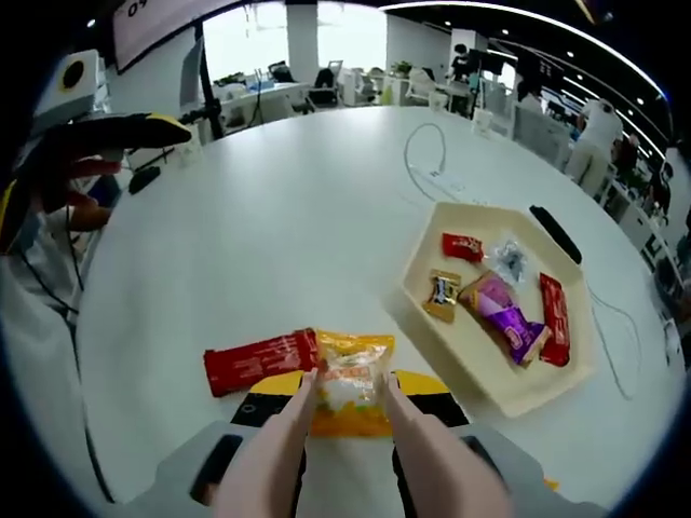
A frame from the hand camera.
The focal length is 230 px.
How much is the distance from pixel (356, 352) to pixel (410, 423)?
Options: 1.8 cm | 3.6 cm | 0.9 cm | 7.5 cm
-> 7.5 cm
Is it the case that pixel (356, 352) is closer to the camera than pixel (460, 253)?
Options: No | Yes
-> Yes
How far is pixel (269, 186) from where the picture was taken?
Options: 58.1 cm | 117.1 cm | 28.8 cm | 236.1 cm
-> 28.8 cm
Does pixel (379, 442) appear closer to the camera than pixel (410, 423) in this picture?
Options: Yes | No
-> No
